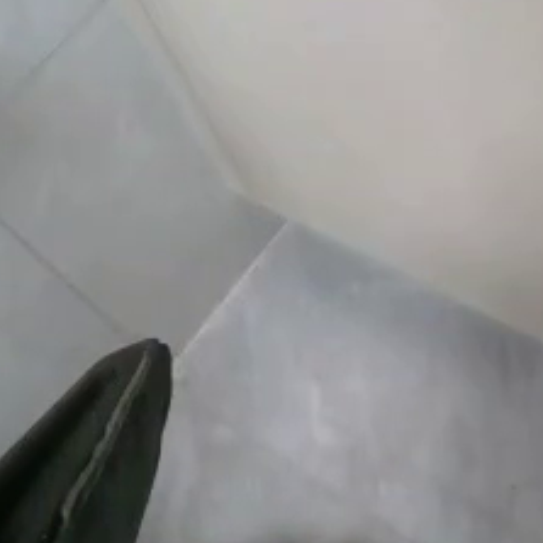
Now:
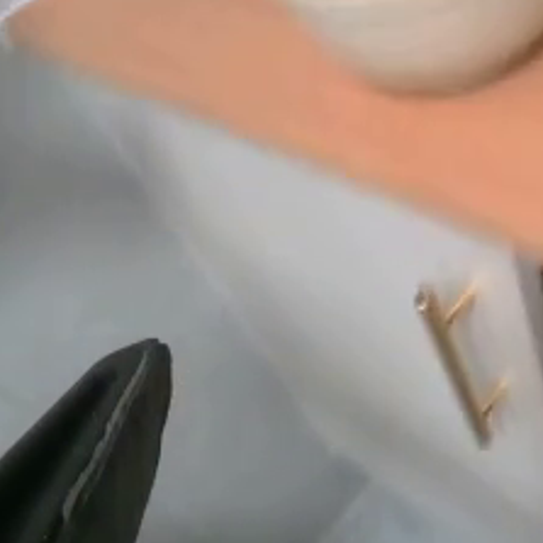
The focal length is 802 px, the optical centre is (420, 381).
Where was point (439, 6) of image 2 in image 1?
out of view
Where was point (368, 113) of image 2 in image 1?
out of view
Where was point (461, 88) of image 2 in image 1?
out of view
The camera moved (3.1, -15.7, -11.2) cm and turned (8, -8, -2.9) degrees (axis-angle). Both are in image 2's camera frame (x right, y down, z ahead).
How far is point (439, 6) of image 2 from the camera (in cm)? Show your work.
Match in image 1: out of view, so can't triangulate
Depth by eye ≈ 27.5 cm
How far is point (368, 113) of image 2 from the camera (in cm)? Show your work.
Match in image 1: out of view, so can't triangulate
Depth by eye ≈ 33.8 cm
